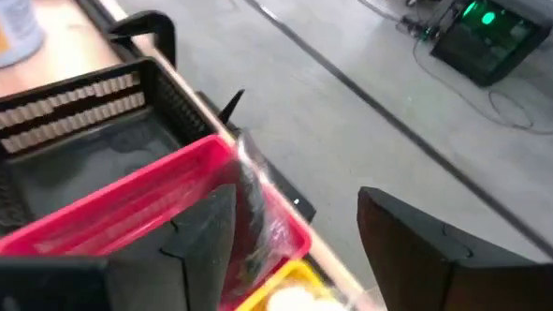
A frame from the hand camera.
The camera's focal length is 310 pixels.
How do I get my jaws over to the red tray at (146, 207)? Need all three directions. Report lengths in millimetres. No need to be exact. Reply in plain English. Expressed in the hand's own frame, the displacement to the red tray at (146, 207) is 103mm to the left, 71mm down and 104mm forward.
